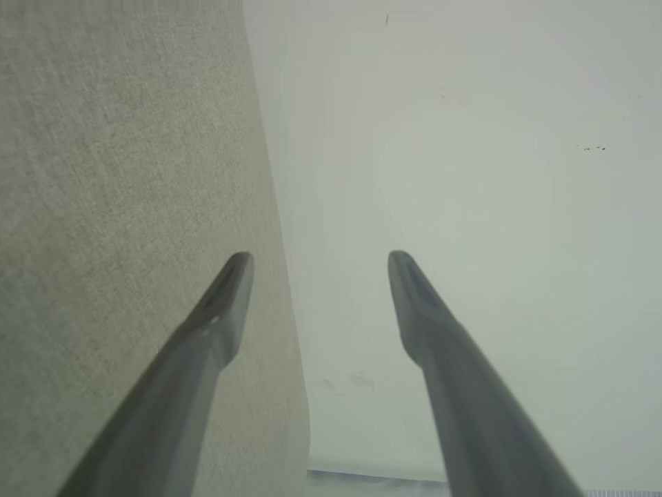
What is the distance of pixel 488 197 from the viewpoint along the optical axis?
607mm

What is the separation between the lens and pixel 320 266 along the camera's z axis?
0.728 m

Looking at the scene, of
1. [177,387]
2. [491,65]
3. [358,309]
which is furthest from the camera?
[358,309]

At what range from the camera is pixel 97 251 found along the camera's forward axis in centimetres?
14.7

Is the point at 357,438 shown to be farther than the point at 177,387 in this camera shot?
Yes

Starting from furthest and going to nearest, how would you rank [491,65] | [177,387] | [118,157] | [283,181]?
[283,181]
[491,65]
[118,157]
[177,387]

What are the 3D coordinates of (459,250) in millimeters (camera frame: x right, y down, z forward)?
(256, 3, 672)

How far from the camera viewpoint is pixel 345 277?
2.419 ft

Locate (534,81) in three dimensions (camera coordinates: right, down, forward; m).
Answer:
(0.313, -0.258, 0.499)

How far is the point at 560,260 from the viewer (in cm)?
66.4

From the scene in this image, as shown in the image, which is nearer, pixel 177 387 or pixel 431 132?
pixel 177 387

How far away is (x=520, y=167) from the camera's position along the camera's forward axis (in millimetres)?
573

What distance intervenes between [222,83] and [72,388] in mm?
223

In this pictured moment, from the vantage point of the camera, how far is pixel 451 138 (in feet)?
1.833

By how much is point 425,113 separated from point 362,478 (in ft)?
4.157

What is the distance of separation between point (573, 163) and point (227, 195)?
586 millimetres

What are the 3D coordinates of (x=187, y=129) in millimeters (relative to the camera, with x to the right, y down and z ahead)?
(-91, -76, 211)

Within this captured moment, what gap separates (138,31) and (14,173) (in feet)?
0.331

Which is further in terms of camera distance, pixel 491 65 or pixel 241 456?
pixel 491 65

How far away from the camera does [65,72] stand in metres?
0.127

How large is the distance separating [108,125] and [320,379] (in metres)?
0.890

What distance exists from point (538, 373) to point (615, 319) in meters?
0.222

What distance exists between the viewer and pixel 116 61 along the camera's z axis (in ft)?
0.500
